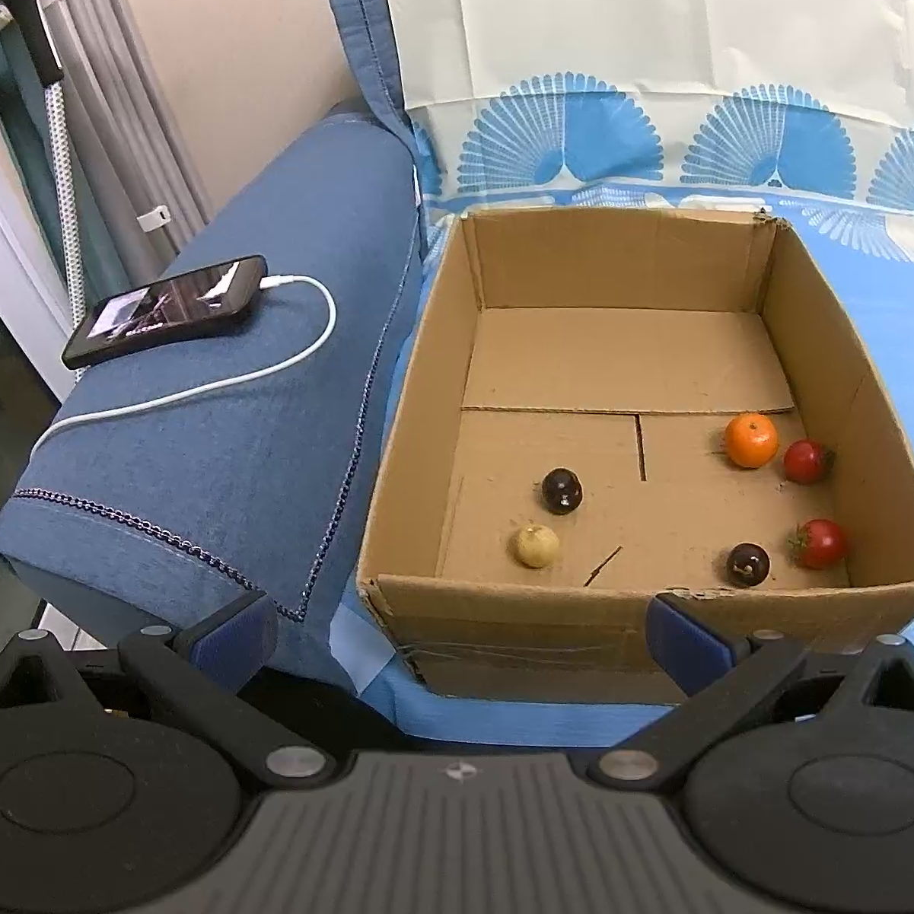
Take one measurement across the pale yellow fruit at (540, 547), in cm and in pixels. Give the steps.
Physical span ~ 3.0 cm
Edge pixels: (510, 541), (558, 551)
Span in the image = sqrt((558 - 510)**2 + (551 - 541)**2) = 49 px
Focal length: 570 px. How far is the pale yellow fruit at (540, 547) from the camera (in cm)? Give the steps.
Distance from the camera = focal length * physical span / span in the image = 570 * 3.0 / 49 = 34.9 cm
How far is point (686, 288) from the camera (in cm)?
46.2
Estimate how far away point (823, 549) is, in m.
0.288
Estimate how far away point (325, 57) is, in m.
0.744
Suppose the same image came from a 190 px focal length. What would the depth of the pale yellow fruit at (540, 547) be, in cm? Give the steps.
Distance from the camera = focal length * physical span / span in the image = 190 * 3.0 / 49 = 11.6 cm
